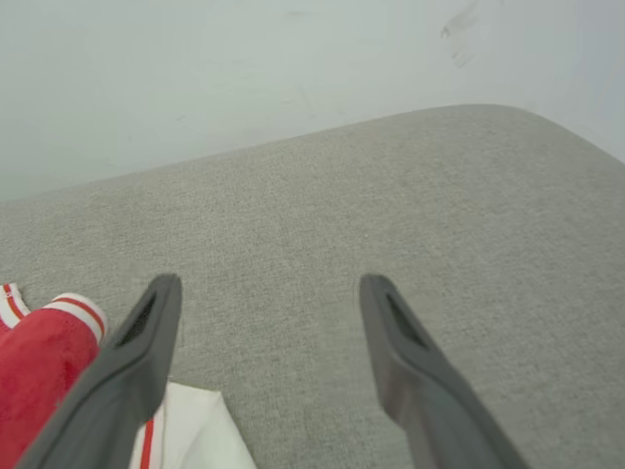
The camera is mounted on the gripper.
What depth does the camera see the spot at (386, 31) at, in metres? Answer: around 0.578 m
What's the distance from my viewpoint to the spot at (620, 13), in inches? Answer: around 25.2 in
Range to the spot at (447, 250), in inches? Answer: around 10.8 in
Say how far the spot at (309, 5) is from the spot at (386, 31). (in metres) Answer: around 0.104 m
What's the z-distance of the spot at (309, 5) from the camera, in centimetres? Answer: around 53.9 cm
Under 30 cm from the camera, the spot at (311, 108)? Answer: nope
